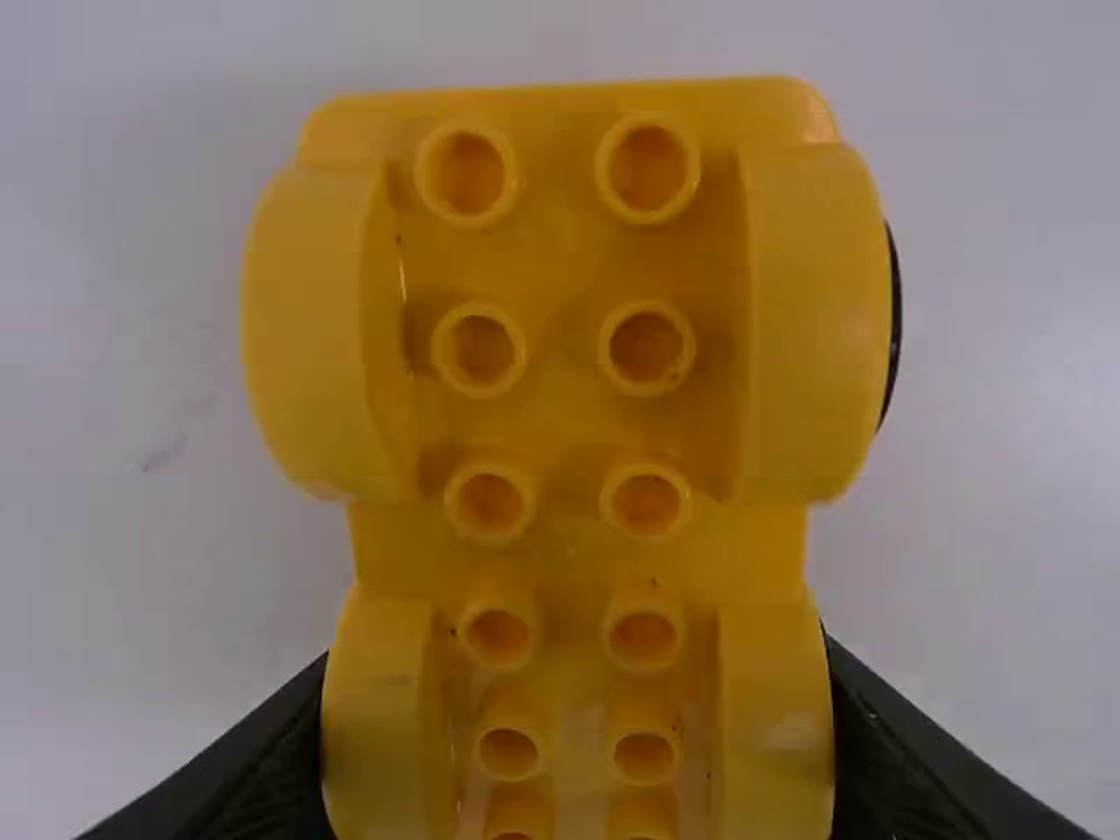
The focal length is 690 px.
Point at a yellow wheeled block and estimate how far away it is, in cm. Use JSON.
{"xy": [569, 422], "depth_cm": 7.1}
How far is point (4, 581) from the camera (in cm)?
12.4
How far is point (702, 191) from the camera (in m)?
0.065
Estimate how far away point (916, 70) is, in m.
0.106
